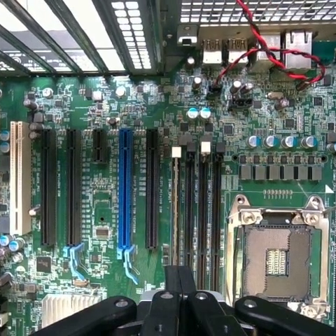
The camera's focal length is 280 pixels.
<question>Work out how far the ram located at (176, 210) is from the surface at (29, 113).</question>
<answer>About 0.138 metres.</answer>
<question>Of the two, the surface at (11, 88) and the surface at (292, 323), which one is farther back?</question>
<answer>The surface at (11, 88) is deeper.</answer>
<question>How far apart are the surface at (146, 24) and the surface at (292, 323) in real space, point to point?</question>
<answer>I get 0.141 metres.</answer>
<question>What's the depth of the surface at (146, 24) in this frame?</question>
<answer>Approximately 0.138 metres.</answer>
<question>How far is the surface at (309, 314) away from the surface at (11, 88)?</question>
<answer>I'd say 0.289 metres.</answer>
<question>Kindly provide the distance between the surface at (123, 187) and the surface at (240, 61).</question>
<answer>Estimated: 0.124 metres.</answer>
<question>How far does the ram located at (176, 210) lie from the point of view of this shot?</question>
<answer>Roughly 0.212 metres from the viewpoint.</answer>
